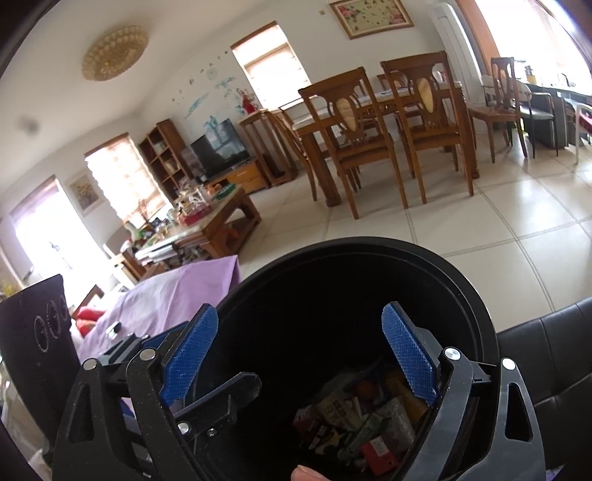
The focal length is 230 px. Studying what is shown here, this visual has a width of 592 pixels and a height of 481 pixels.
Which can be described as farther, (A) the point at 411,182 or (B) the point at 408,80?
(A) the point at 411,182

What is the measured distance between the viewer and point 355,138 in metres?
1.361

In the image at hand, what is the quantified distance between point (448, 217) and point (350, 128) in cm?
85.8

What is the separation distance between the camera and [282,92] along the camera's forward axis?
2869mm

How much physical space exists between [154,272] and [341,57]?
10.949ft

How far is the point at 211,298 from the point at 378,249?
0.796 ft

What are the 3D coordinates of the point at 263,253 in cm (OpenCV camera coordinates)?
(-27.8, 4.7, 189.1)

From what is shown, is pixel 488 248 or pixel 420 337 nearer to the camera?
pixel 420 337

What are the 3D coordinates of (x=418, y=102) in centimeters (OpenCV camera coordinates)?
(75.9, -91.0, 106.9)

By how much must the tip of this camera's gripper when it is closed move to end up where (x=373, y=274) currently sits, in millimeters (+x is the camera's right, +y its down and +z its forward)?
(83, -7, 111)

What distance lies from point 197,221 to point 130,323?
1635mm

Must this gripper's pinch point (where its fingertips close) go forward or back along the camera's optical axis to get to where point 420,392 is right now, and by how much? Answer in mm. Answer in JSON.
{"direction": "back", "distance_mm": 65}

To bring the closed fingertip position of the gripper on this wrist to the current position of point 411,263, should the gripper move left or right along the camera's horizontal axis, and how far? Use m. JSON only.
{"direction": "right", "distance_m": 0.109}

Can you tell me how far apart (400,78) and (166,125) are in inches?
155.28

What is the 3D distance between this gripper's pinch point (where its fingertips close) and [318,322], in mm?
190

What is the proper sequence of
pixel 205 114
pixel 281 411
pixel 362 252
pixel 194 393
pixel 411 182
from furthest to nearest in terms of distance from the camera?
pixel 205 114, pixel 411 182, pixel 281 411, pixel 362 252, pixel 194 393

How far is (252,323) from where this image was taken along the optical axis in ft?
0.883

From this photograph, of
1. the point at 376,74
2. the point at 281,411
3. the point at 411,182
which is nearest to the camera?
the point at 281,411

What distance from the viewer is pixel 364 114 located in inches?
52.15

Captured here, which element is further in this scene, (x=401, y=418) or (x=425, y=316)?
(x=401, y=418)

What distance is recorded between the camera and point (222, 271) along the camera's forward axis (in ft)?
1.295

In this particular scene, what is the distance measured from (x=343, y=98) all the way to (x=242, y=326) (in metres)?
1.386

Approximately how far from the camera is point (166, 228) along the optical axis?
2.317m

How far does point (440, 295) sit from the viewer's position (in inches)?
6.73

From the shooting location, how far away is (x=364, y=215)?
66.05 inches

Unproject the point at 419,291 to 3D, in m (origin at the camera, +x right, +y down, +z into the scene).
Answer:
(0.120, 0.043, 0.199)

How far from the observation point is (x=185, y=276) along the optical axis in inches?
15.32
